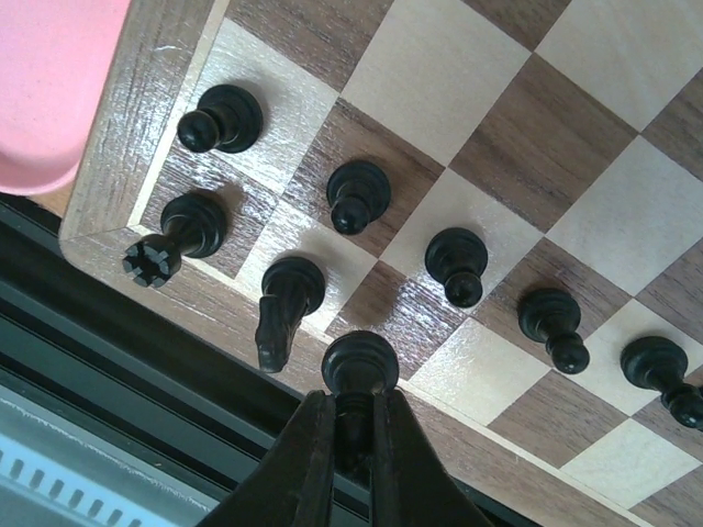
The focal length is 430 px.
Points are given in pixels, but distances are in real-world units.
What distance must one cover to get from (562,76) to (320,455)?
0.298 feet

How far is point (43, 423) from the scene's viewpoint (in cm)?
19.7

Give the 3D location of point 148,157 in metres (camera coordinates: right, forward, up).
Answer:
(-0.053, 0.112, 0.028)

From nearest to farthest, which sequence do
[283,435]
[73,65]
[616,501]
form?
[283,435]
[73,65]
[616,501]

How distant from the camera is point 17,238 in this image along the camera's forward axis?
0.174 meters

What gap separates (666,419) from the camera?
12.9cm

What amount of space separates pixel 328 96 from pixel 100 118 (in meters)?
0.060

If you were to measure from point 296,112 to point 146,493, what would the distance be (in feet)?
0.682

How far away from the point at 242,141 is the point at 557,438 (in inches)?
5.12

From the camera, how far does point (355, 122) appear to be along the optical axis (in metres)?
0.102

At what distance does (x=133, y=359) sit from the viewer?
0.180 metres

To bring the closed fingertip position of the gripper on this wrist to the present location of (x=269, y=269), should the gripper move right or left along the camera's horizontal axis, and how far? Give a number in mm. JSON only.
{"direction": "left", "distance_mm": 23}

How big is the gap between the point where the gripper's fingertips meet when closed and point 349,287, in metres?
0.038

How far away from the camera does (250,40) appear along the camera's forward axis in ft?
0.318

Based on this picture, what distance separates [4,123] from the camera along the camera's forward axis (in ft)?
0.446

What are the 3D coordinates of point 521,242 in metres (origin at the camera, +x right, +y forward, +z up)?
(0.043, 0.110, 0.005)

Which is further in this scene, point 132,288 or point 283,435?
point 132,288

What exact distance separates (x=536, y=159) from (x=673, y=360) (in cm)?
6.6

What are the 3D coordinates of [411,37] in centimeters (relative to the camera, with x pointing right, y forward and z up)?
(1.3, 9.3, 4.9)

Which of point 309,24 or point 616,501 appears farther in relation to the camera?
point 616,501

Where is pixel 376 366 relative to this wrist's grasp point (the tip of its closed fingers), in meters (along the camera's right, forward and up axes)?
(0.005, 0.009, 0.009)

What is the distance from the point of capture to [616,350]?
12.0 centimetres

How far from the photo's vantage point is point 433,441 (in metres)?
0.144

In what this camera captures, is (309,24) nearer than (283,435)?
No

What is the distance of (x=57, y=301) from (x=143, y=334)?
36 millimetres

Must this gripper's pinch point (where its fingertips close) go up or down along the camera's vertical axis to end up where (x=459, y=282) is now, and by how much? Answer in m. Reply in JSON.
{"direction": "up", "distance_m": 0.030}

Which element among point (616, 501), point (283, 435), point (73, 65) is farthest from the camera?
point (616, 501)
